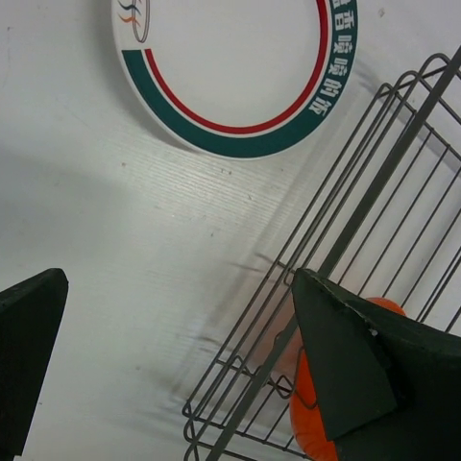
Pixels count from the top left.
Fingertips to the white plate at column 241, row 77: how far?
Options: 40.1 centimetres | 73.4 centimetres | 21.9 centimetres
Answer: 21.9 centimetres
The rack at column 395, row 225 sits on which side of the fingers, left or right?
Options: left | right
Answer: right
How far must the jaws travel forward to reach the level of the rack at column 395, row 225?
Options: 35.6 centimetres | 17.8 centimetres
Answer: 17.8 centimetres
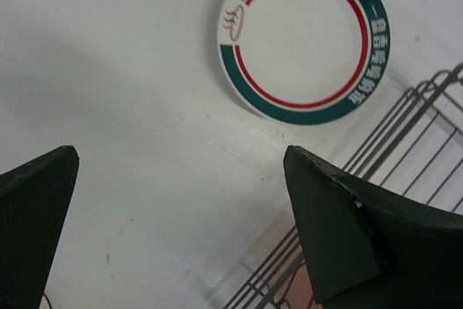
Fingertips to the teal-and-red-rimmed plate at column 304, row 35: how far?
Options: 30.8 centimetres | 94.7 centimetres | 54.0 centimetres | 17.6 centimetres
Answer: 30.8 centimetres
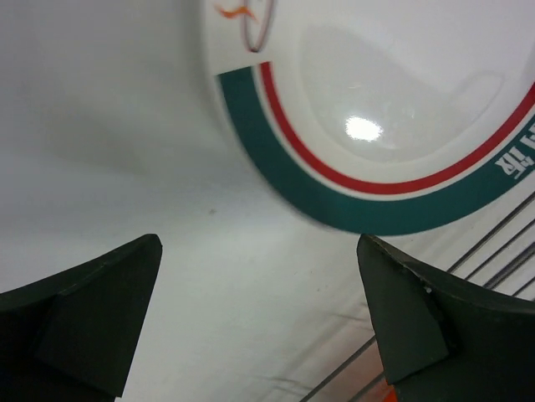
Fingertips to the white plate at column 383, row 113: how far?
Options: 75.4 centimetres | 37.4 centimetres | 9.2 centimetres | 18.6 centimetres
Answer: 9.2 centimetres
